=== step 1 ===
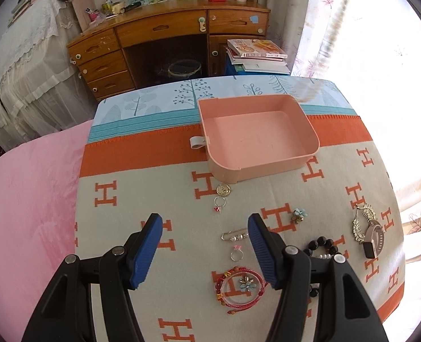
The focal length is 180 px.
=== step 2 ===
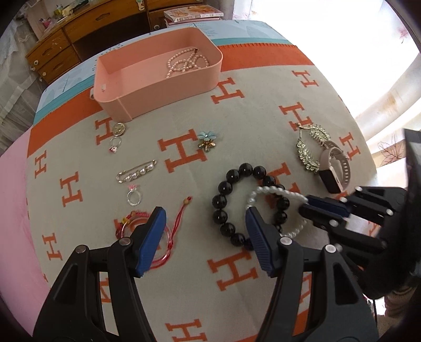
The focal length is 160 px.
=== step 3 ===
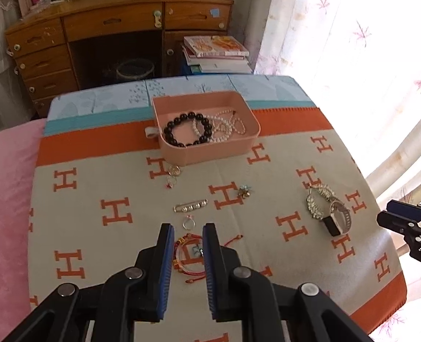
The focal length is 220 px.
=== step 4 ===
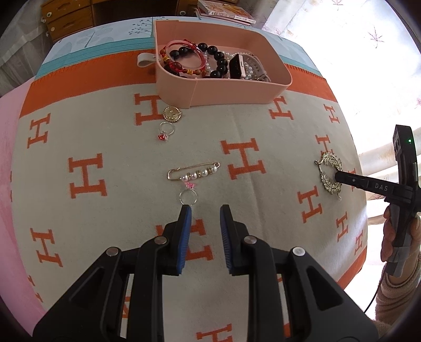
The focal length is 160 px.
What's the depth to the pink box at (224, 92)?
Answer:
approx. 16.5 cm
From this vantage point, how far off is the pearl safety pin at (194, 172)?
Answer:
approx. 16.0 cm
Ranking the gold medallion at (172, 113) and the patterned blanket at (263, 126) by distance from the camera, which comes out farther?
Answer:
the patterned blanket
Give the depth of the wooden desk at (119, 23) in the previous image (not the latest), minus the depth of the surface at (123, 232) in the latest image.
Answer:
71.0 cm
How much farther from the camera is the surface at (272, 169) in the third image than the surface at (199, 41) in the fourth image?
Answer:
20.0 cm
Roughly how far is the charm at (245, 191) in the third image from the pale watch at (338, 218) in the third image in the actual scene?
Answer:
approx. 19.4 cm
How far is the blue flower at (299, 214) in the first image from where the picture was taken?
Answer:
approx. 22.6 cm
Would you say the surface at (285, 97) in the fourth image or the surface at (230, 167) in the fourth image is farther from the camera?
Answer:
the surface at (285, 97) in the fourth image
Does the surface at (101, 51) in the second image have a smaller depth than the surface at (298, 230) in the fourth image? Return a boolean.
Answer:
false
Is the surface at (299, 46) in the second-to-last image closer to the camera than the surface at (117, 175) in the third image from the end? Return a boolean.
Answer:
false
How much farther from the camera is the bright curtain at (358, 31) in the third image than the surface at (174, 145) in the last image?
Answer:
22.3 cm
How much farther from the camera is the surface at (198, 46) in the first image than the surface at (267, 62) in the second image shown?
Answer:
76.6 cm
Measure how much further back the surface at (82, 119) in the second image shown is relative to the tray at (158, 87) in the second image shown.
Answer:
approx. 3.2 cm
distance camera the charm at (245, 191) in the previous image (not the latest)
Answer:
approx. 36.0 cm
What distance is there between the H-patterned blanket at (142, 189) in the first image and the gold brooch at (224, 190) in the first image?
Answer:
approx. 12.5 cm
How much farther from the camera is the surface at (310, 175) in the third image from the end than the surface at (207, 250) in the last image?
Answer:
3.6 cm
